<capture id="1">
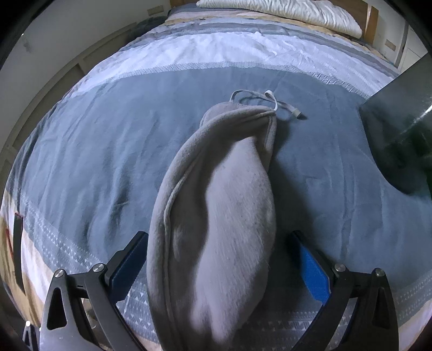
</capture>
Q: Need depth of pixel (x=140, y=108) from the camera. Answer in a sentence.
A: By my estimate, pixel (x=140, y=108) is 6.0 inches from the camera.
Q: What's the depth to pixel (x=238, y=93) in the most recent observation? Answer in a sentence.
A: Pixel (x=238, y=93) in the most recent observation lies at roughly 5.9 inches from the camera.
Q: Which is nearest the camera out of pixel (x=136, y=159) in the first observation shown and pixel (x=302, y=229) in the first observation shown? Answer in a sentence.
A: Measured from the camera, the closer of pixel (x=136, y=159) in the first observation shown and pixel (x=302, y=229) in the first observation shown is pixel (x=302, y=229) in the first observation shown.
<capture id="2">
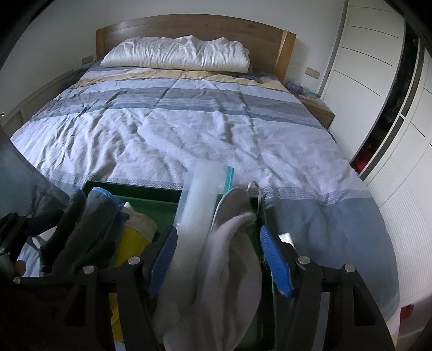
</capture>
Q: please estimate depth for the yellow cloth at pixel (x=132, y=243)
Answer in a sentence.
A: From the lens, the yellow cloth at pixel (x=132, y=243) is about 6.8 inches away.
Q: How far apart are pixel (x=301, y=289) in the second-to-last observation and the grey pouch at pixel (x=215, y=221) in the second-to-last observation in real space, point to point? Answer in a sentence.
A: distance from pixel (x=301, y=289) in the second-to-last observation to the grey pouch at pixel (x=215, y=221) in the second-to-last observation is roughly 2.5 inches
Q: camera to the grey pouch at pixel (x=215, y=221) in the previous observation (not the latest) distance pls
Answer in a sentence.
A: From where the picture was taken, the grey pouch at pixel (x=215, y=221) in the previous observation (not the latest) is about 3.2 inches away.
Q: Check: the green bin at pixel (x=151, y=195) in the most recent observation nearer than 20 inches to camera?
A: yes
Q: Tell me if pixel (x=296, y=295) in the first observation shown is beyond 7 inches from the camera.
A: no
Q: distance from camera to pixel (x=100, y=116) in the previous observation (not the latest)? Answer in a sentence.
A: The camera depth at pixel (x=100, y=116) in the previous observation (not the latest) is 6.3 inches.
